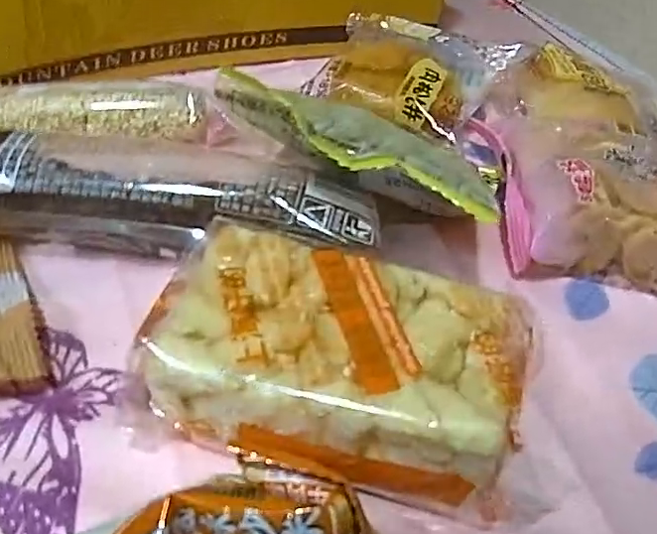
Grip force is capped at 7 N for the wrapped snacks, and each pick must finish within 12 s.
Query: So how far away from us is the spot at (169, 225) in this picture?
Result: 157 millimetres
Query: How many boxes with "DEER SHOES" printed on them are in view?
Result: Just one
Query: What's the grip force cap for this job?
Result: 7 N
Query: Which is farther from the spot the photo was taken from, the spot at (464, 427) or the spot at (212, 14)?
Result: the spot at (212, 14)
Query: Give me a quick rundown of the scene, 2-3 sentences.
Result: Assorted wrapped snacks are spread over a pink patterned cloth, with a chunky pale-yellow snack in clear and orange wrapping in the middle. Around it are long clear-wrapped items, a packet with bright green edges and some bagged bread-like items. A yellow-brown box with shoe branding sits at the back.
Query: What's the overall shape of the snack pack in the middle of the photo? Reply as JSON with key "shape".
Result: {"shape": "rectangular block"}
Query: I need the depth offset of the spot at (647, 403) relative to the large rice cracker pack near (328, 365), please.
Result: 44 millimetres
